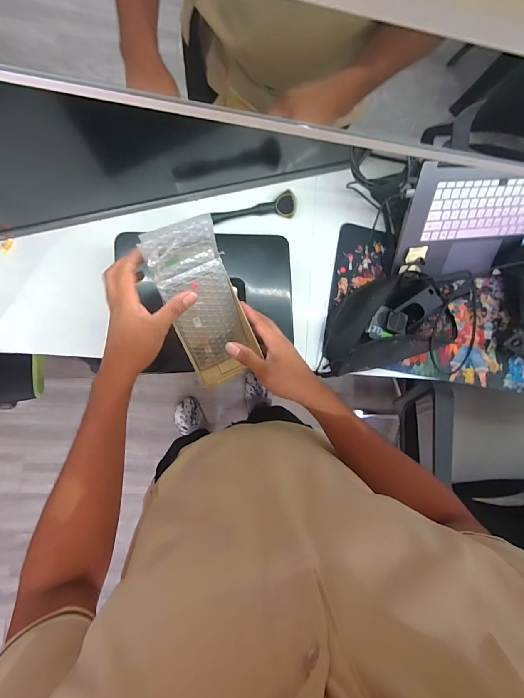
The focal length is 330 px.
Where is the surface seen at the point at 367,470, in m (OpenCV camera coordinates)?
(0.135, 0.156, 0.420)

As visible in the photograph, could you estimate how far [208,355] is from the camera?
0.53 metres

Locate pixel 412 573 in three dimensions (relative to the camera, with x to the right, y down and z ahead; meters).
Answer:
(0.097, 0.144, 0.210)

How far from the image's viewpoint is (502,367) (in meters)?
0.75

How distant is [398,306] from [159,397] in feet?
3.37

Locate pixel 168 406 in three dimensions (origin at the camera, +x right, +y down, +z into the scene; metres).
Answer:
(-0.387, 0.237, 1.358)

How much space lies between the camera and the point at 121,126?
0.61 metres

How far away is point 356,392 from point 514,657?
4.672ft

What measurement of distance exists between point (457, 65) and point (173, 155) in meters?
1.60

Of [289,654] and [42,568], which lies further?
[42,568]

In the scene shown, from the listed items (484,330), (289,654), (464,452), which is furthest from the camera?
(464,452)

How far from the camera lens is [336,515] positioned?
0.26 metres

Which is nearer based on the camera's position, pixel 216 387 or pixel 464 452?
pixel 464 452

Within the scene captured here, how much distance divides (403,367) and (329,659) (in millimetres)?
624

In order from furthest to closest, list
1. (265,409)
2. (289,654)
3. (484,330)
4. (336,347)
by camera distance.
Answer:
1. (265,409)
2. (484,330)
3. (336,347)
4. (289,654)

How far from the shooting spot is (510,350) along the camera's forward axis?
72.4cm

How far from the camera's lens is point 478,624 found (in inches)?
7.44

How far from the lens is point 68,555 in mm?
337

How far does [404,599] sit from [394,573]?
0.57 inches

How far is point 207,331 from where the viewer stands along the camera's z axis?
0.50m

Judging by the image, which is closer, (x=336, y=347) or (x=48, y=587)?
(x=48, y=587)

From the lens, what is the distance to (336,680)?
162 millimetres

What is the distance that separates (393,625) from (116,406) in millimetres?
330
